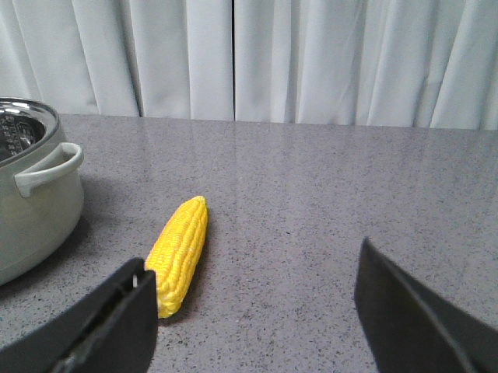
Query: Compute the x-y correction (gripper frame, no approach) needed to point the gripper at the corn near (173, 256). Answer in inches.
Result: Left by 2.9 inches, down by 5.0 inches
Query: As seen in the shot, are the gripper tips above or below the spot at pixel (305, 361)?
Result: Above
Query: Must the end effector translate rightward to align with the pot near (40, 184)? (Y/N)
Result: N
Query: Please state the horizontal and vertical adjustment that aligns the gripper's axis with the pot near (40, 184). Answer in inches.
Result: Left by 7.5 inches, down by 2.3 inches
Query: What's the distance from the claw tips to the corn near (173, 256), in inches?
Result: Roughly 10.2 inches
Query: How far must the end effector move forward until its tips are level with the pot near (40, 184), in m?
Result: Roughly 0.226 metres
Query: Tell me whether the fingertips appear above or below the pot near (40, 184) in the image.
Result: Below
